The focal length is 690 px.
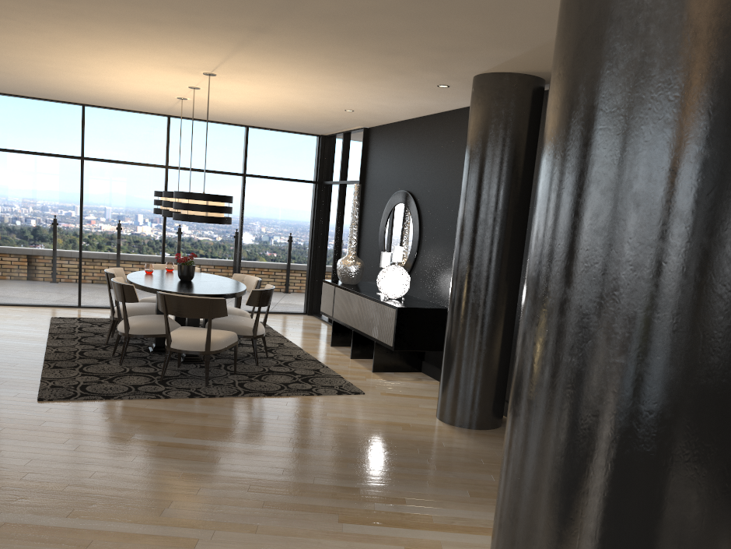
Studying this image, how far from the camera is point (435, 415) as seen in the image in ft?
18.8

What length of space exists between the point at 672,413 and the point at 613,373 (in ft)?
0.45

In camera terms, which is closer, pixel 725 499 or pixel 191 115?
pixel 725 499

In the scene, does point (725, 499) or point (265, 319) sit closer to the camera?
point (725, 499)

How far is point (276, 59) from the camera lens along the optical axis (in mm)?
5471

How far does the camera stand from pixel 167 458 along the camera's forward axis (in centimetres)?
423

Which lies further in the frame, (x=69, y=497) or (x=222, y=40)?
(x=222, y=40)

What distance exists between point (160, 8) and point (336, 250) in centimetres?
582

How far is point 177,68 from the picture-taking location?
20.4 feet

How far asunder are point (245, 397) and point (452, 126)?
3.43 meters

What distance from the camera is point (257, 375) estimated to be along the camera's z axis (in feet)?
21.3

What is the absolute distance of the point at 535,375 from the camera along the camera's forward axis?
1468 mm

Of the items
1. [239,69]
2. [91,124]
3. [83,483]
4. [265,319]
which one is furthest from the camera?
[91,124]

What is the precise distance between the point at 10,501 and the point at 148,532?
31.6 inches

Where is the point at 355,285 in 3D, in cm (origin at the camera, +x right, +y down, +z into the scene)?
(-13, 14, 834)

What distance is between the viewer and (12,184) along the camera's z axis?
29.8ft

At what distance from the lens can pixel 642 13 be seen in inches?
51.5

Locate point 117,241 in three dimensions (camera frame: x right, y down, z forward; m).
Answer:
(-3.47, -0.46, 9.62)

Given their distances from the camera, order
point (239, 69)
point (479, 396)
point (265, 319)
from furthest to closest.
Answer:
1. point (265, 319)
2. point (239, 69)
3. point (479, 396)

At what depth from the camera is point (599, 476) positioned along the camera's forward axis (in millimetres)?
1364

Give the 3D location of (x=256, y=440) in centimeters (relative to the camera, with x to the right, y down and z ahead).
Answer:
(-76, 116, 471)

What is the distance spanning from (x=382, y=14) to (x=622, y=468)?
129 inches

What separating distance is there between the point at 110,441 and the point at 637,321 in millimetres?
3931
